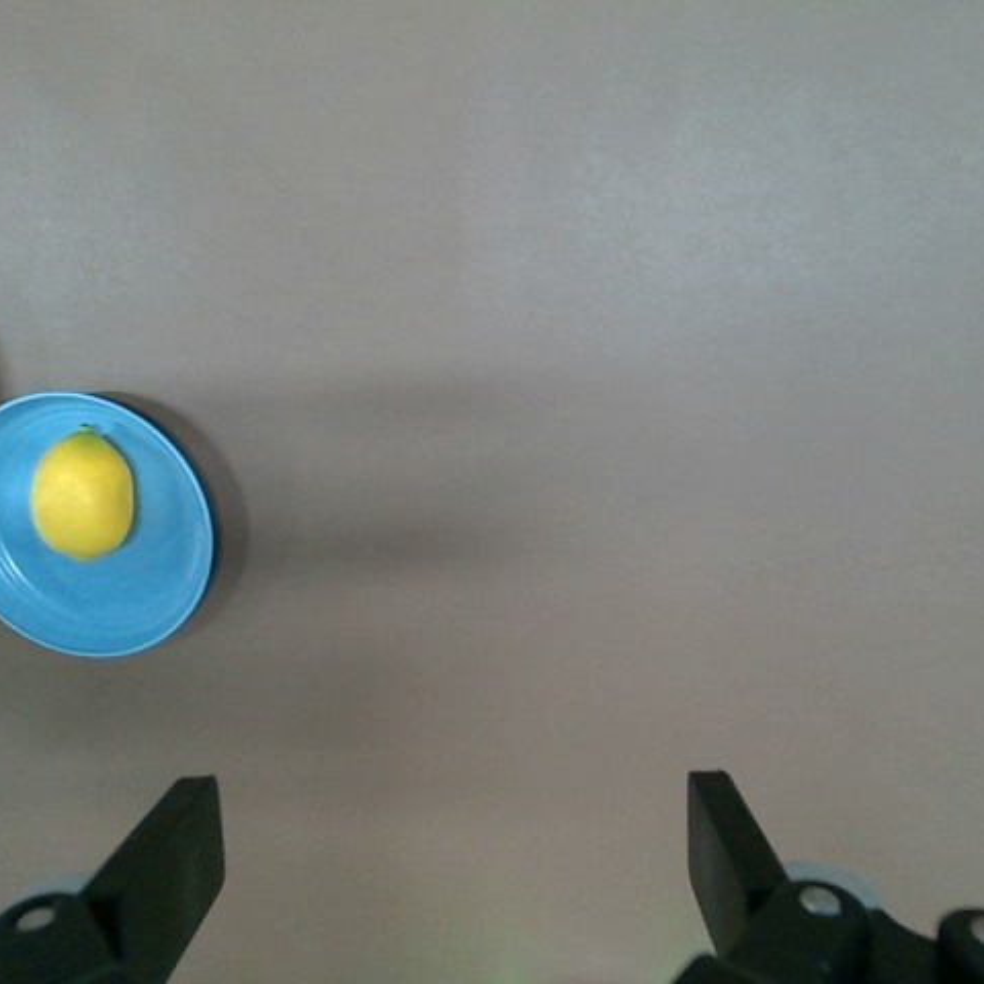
What is the distance between the camera and the lemon @ 83,490?
0.524 meters
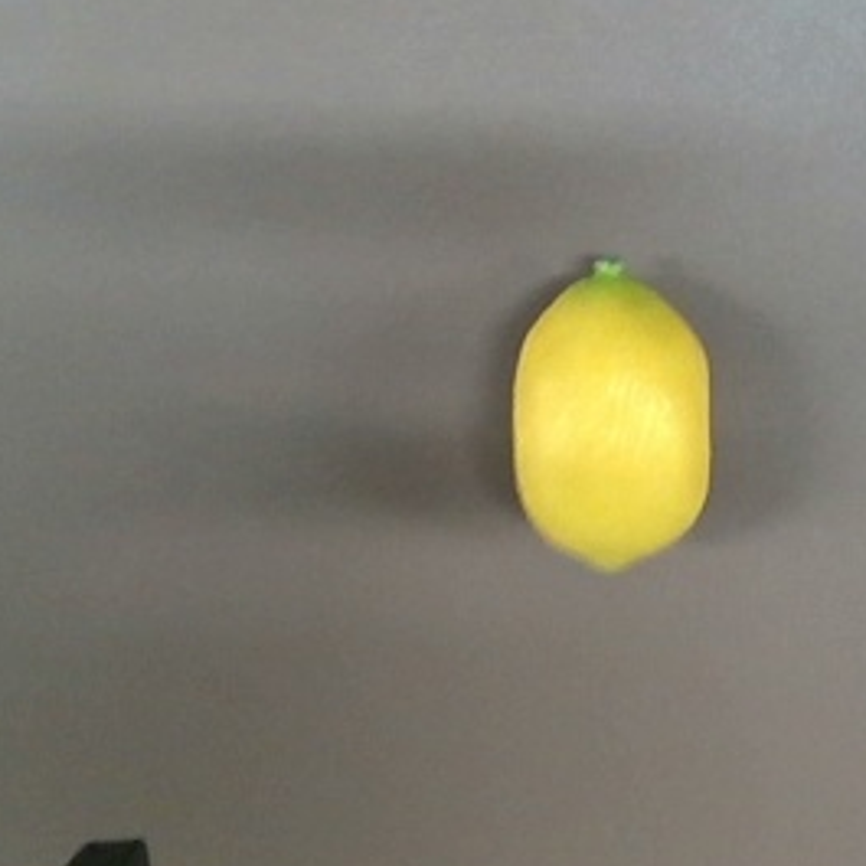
What is the distance between the camera and the lemon @ 609,400?
0.359 meters
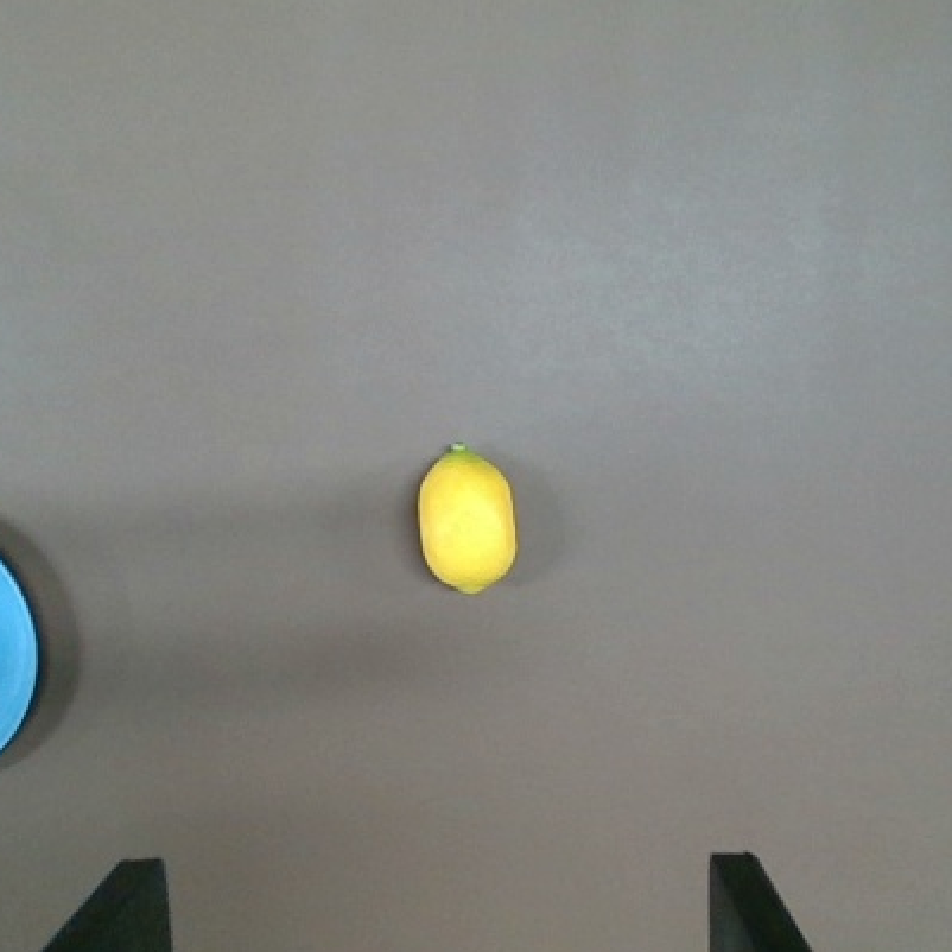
What is the distance between the camera and the lemon @ 466,518?
0.552 meters
